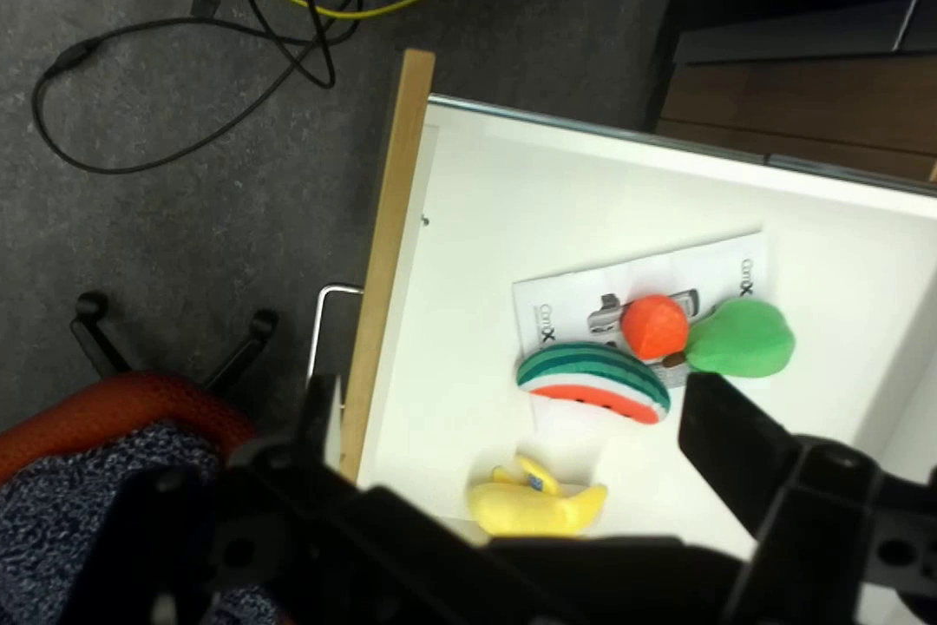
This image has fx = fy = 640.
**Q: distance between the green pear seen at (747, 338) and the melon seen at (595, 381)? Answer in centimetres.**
12.2cm.

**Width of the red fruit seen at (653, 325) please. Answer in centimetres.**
5.1cm.

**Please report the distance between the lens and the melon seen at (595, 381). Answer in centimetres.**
51.2cm.

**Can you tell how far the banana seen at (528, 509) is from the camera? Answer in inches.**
22.6in.

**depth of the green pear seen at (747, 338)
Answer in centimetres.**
50.3cm.

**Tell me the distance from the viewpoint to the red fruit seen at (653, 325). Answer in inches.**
20.0in.

